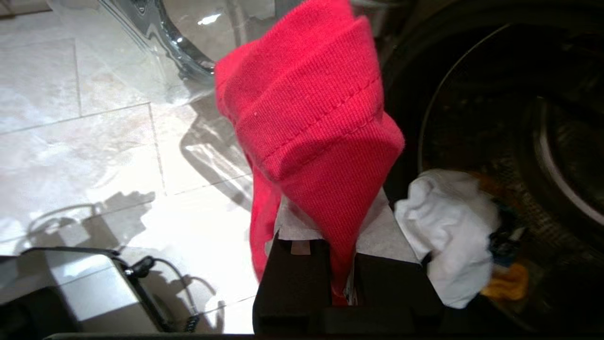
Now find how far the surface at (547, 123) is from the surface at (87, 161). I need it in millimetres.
~1206mm.
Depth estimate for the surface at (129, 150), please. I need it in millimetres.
~913mm.
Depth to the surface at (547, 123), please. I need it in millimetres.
~684mm.
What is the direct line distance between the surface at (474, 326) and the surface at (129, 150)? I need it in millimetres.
~951mm.
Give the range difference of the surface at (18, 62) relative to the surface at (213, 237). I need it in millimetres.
~157mm.
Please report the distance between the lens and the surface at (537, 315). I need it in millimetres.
~466mm.
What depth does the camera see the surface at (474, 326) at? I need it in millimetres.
~441mm.
